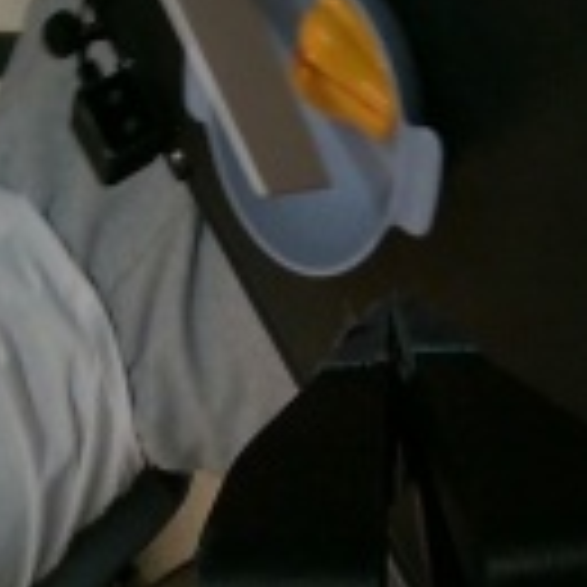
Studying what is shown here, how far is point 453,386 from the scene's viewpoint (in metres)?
0.104

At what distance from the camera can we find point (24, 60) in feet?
2.503

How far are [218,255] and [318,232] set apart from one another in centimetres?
31.9

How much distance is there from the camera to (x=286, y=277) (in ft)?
1.507

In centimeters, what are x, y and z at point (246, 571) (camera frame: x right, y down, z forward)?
(-0.5, 2.1, 7.4)

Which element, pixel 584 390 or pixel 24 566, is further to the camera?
pixel 24 566

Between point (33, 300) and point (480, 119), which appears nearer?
point (480, 119)

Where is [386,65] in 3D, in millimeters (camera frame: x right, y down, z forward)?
(44, -80, 329)

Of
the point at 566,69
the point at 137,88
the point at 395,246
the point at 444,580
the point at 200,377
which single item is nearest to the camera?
the point at 444,580

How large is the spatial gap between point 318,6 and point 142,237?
42.2cm

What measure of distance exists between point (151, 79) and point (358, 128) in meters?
0.196

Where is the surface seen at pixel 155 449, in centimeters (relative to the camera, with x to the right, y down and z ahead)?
(-15.2, 13.0, 81.5)

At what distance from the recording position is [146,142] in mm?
476

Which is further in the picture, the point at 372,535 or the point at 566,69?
the point at 566,69

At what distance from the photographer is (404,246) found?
0.397m

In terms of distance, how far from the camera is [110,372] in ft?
2.552

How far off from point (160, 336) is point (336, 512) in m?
0.679

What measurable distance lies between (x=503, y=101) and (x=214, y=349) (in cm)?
44.1

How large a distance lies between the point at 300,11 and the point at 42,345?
1.632 feet

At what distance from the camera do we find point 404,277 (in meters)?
0.402

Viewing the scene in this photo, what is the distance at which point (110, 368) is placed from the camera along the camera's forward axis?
0.777 meters

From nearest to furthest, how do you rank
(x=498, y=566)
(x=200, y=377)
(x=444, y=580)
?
(x=498, y=566) < (x=444, y=580) < (x=200, y=377)

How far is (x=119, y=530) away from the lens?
3.254ft
